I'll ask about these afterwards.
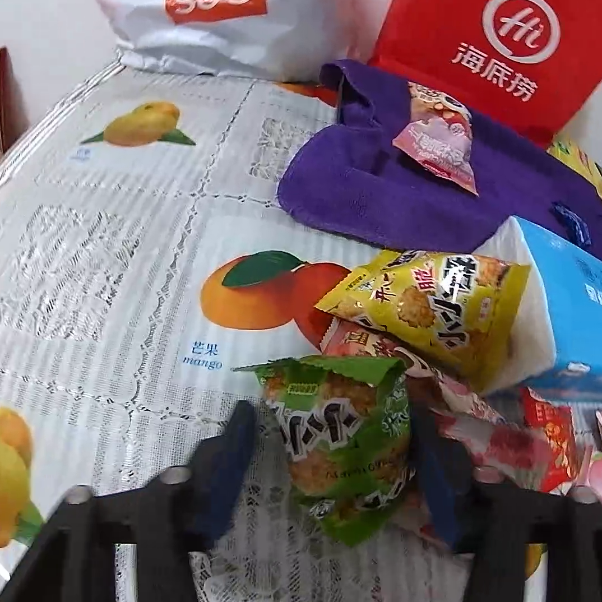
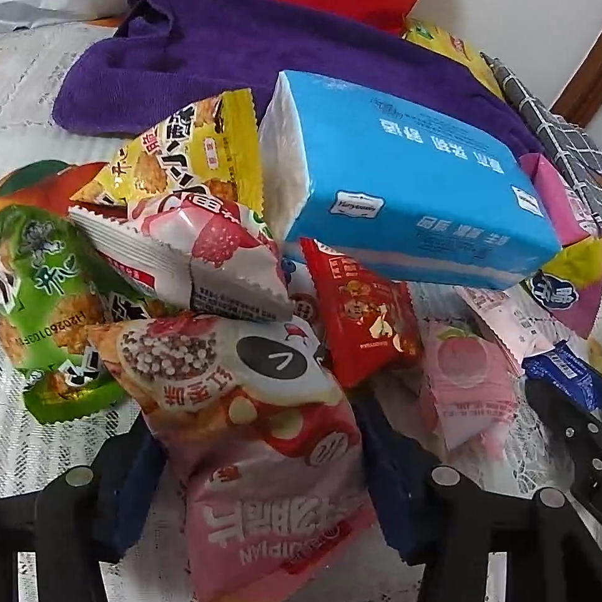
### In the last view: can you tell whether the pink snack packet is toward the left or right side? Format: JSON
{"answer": "left"}

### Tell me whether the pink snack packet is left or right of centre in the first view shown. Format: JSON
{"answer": "right"}

